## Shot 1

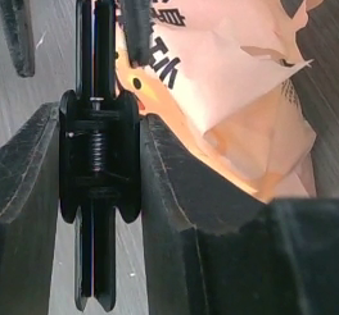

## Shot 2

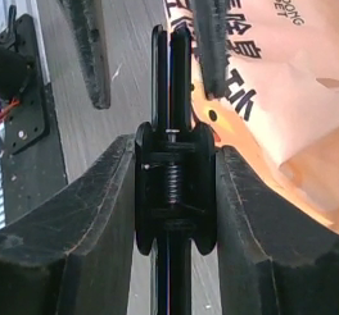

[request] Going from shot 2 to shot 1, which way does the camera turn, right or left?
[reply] Right.
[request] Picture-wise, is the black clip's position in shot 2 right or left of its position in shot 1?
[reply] Right.
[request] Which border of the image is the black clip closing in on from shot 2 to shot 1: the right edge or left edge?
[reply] Left edge.
